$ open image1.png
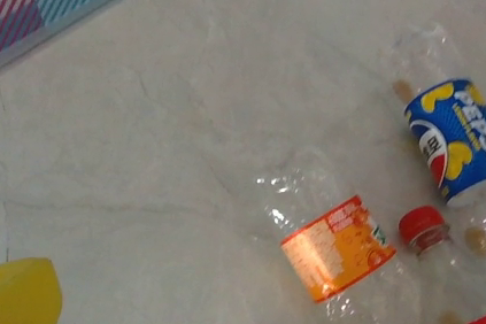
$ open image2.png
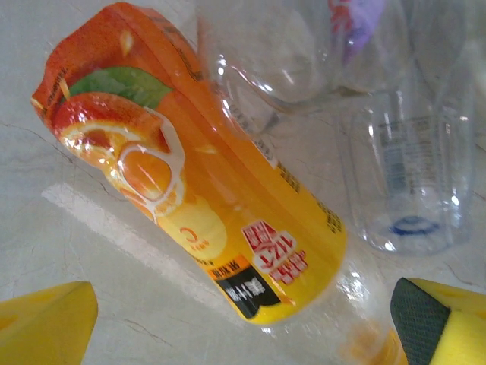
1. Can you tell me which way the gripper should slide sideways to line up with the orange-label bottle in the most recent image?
left
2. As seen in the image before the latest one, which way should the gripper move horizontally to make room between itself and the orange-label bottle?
left
